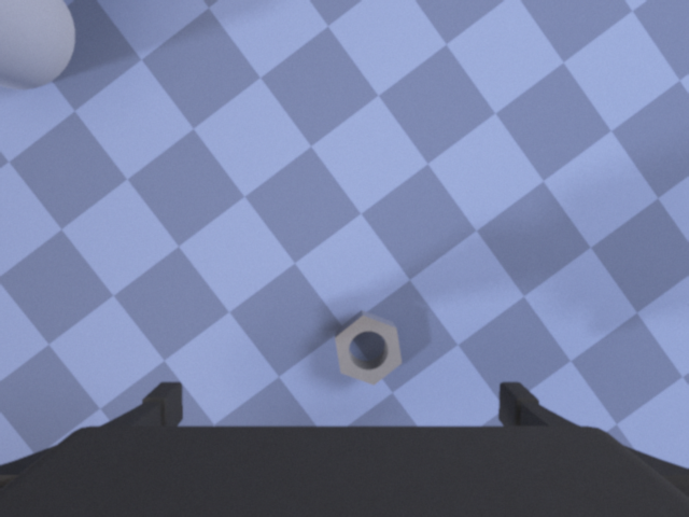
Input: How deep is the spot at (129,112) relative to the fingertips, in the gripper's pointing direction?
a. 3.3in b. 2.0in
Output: b
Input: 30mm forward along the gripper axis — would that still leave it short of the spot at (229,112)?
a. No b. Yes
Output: b
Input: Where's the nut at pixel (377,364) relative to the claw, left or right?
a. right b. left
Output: a
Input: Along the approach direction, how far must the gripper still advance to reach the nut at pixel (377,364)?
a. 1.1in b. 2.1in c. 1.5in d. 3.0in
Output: c
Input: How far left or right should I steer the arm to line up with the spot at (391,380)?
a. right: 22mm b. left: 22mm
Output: a
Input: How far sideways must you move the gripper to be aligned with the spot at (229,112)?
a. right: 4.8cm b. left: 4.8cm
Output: b
